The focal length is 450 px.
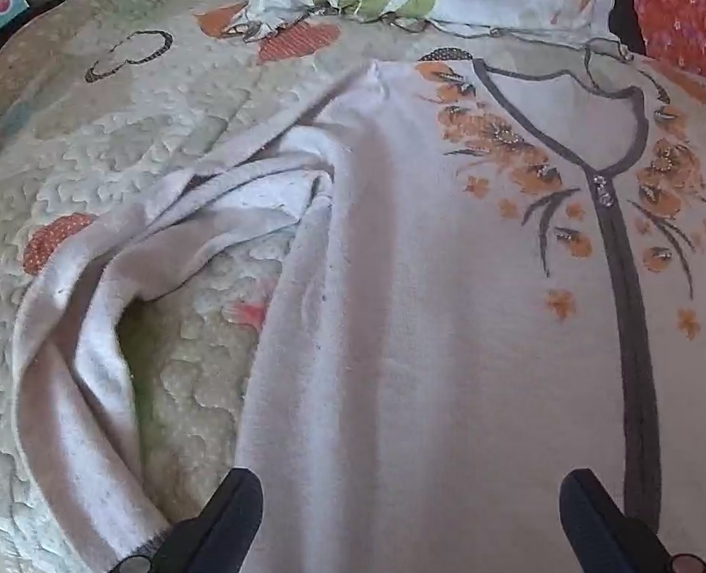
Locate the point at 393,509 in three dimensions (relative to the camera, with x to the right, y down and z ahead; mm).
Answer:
(15, 94, 172)

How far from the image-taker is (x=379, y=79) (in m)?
0.364

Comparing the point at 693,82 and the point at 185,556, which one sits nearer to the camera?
the point at 185,556

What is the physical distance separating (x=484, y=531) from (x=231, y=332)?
6.05 inches

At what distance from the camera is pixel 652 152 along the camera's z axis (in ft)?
0.975

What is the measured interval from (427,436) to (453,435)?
1.2cm

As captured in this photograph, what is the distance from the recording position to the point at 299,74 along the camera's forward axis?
1.243 ft

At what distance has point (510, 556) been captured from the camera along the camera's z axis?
0.154 meters

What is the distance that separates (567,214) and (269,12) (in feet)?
1.259

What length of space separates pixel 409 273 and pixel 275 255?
0.078 m

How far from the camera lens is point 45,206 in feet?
0.958

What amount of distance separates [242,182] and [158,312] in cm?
10.0

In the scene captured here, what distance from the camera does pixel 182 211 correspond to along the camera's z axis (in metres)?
0.259

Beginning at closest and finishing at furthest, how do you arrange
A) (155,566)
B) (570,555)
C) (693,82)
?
(155,566) → (570,555) → (693,82)

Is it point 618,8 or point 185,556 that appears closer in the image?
point 185,556

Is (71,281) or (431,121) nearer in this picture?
(71,281)

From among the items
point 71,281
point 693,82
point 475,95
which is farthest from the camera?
point 693,82

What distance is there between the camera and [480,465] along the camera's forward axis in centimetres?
18.1

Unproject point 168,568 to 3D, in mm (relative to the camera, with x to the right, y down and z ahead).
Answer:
(-37, 51, 67)

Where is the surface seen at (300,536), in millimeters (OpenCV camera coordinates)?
(-25, 104, 168)

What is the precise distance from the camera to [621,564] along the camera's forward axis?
0.061 metres

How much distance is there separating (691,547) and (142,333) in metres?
0.303

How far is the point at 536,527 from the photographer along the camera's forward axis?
0.160 meters
